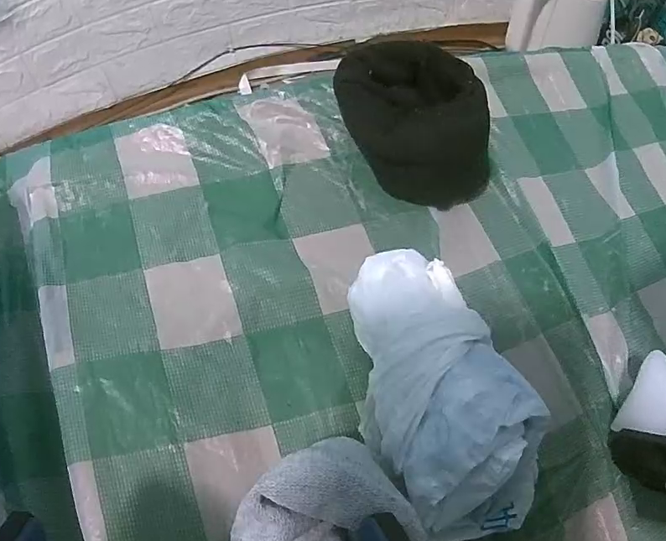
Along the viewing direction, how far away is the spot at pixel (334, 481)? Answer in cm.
~11.7 cm
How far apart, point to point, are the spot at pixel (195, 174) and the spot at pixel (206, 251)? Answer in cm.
~3.7 cm
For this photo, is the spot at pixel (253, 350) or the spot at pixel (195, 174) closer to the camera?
the spot at pixel (253, 350)
